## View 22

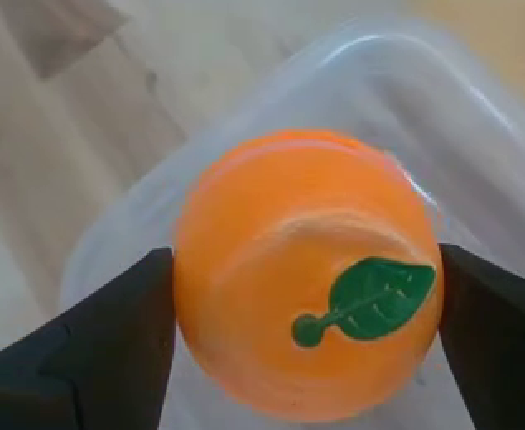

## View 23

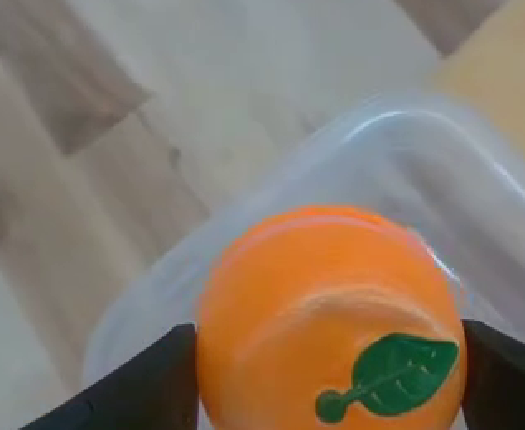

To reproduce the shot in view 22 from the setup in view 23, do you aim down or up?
down
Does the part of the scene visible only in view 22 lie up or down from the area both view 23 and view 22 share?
down
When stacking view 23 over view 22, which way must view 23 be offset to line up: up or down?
up
